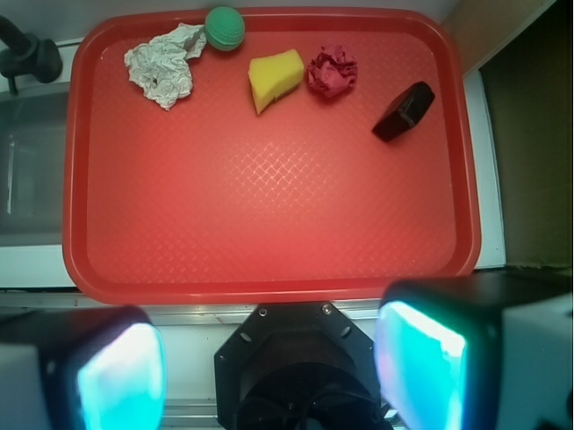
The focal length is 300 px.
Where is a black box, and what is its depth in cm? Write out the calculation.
Position in the image: (404, 111)
Opposite edges: (379, 138), (430, 88)
Span in the image = sqrt((430 - 379)**2 + (138 - 88)**2) = 71 px
Physical span ~ 6.5 cm
Depth = focal length * physical span / span in the image = 300 * 6.5 / 71 = 27.5 cm
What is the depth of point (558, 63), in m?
0.22
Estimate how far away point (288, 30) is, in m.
0.31
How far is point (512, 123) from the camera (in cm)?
28.6
